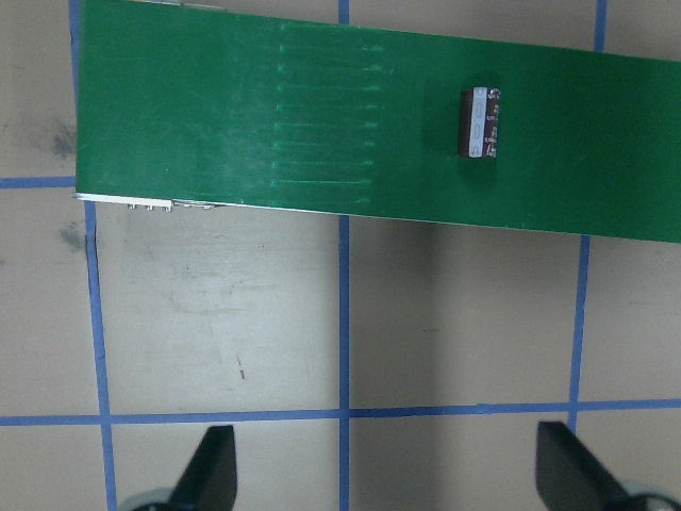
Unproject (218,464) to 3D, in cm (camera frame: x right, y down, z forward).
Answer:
(-3.3, 5.4, 12.7)

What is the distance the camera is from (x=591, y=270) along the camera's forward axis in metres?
0.501

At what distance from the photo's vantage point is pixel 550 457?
0.444 feet

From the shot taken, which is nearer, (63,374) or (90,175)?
(90,175)

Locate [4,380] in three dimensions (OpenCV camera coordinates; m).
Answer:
(-0.338, 0.125, 0.487)

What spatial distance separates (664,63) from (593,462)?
41.9 centimetres

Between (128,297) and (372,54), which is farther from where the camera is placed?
(128,297)

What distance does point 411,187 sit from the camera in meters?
0.409

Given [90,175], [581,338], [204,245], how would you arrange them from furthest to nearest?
1. [581,338]
2. [204,245]
3. [90,175]

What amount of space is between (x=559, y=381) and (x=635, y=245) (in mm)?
160

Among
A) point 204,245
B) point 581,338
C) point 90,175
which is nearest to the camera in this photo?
point 90,175

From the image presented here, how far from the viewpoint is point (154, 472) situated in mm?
507

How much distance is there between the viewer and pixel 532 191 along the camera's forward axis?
416 millimetres

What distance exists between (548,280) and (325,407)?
0.860 feet

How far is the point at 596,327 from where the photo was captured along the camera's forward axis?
0.509 metres

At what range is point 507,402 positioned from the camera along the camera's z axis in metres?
0.516

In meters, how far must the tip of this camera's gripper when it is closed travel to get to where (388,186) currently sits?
0.273

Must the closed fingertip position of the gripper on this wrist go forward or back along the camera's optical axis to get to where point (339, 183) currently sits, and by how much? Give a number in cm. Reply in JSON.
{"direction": "forward", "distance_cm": 24.4}

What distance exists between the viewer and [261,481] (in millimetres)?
514

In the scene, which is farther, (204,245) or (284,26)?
(204,245)

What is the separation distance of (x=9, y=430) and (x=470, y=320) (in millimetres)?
480

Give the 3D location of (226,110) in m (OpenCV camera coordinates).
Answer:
(-0.095, -0.116, 0.394)

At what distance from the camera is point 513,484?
529 millimetres

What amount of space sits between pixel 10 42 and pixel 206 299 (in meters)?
0.294

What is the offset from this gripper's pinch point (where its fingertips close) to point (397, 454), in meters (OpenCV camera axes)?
(0.043, 0.151, 0.357)

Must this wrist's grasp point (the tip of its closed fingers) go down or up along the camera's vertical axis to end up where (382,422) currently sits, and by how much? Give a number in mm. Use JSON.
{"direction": "down", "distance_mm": 116}

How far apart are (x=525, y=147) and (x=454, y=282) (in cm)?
14.9
